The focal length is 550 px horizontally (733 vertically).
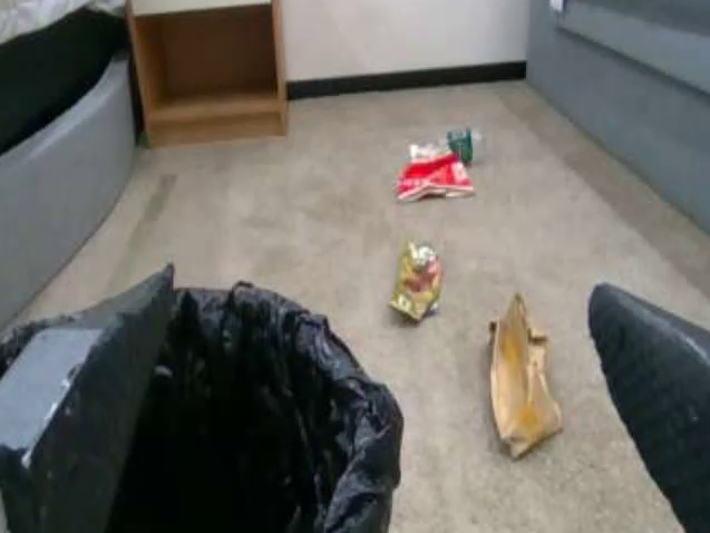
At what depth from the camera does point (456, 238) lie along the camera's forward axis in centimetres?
105.7

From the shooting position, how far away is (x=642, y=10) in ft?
3.781

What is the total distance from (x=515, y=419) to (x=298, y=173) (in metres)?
0.836

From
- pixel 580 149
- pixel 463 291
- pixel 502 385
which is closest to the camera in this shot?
pixel 502 385

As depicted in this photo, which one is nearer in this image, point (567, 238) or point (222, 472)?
point (222, 472)

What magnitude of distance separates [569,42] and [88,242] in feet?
4.174

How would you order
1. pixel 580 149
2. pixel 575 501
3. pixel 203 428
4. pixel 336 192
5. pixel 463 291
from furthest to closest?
pixel 580 149 → pixel 336 192 → pixel 463 291 → pixel 575 501 → pixel 203 428

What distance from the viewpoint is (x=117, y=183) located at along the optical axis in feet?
4.092

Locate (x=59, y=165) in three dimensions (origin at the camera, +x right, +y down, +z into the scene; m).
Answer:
(-0.559, -0.143, 1.017)

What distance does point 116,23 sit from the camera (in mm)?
1470

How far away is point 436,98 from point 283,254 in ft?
3.106

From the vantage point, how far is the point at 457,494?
23.44 inches

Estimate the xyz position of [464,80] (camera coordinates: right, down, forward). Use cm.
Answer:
(37.5, -47.7, 190.2)

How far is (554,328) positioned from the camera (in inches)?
32.30

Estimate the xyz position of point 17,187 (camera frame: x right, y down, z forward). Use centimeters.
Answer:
(-56.8, -9.9, 89.9)

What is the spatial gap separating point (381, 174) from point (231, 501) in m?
0.971

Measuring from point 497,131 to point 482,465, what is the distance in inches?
40.48

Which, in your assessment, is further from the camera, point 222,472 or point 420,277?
point 420,277

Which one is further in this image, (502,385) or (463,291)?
(463,291)

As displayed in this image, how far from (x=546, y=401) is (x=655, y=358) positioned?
59.3 centimetres

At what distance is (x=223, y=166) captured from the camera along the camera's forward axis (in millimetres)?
1400

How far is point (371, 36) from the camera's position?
1.827 metres

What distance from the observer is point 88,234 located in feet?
3.628
